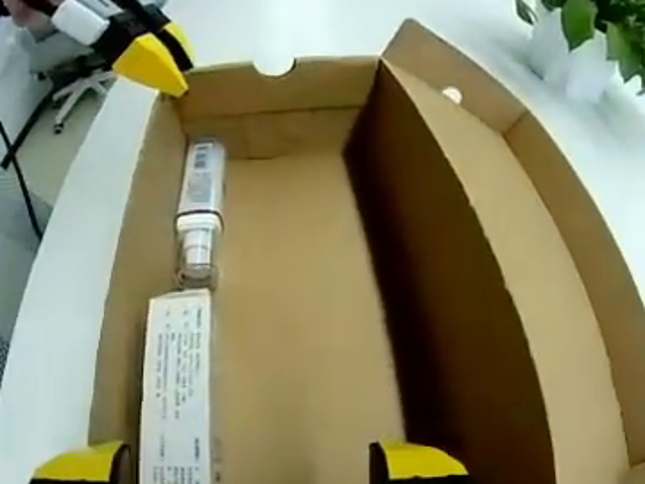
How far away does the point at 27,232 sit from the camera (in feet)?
0.850

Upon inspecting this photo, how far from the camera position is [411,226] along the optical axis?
0.726 ft

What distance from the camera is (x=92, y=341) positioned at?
0.645ft

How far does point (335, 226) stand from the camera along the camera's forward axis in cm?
25.9

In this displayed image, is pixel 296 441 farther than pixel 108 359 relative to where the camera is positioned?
Yes

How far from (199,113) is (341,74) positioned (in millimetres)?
106

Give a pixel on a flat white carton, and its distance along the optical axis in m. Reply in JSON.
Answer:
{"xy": [180, 432], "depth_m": 0.117}

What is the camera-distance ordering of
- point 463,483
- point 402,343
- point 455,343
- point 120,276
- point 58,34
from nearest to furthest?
point 463,483 < point 120,276 < point 455,343 < point 402,343 < point 58,34

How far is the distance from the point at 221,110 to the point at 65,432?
0.790 ft

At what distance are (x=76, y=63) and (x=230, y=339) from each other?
2179 millimetres

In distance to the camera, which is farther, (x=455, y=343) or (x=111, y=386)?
(x=455, y=343)

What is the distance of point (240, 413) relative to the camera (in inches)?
7.02

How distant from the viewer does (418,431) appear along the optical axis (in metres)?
0.179

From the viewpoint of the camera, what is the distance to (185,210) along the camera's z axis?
22.6cm

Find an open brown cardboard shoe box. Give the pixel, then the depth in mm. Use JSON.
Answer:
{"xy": [463, 271], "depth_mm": 169}

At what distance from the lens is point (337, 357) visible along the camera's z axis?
202 mm

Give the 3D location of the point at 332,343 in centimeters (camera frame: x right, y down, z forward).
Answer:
(0.6, 5.6, 20.7)

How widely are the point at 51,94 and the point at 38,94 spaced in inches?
4.21

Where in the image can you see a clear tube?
(199, 199)

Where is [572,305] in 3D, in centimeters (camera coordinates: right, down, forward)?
(15.2, 3.2, 18.8)
